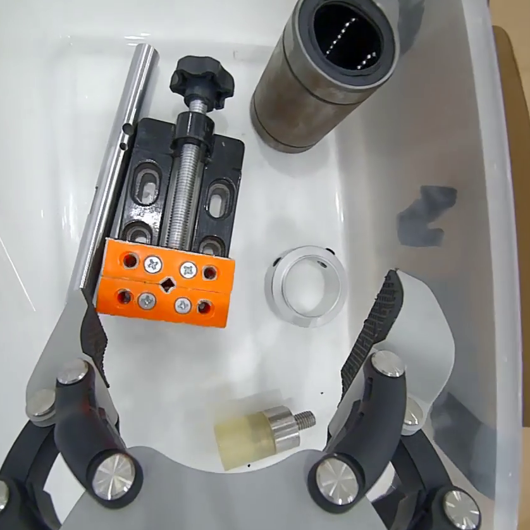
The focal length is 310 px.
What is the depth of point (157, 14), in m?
0.17
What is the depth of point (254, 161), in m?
0.19
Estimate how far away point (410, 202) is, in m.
0.15
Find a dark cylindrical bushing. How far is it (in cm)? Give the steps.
Location: (335, 52)
Opposite edges: (274, 48), (369, 96)
Span in the image = sqrt((369 - 274)**2 + (96 - 48)**2) = 106 px
Physical span ~ 4.9 cm
Depth = focal length * physical span / span in the image = 310 * 4.9 / 106 = 14.3 cm
